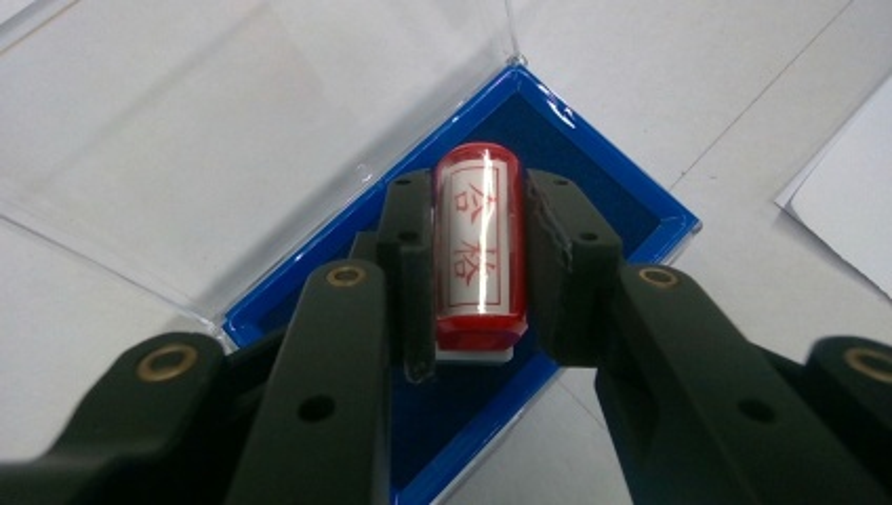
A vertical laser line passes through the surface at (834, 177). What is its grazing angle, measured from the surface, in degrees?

~87°

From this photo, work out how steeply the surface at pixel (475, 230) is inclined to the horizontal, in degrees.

~7°

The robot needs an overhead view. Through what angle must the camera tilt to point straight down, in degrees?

~13°

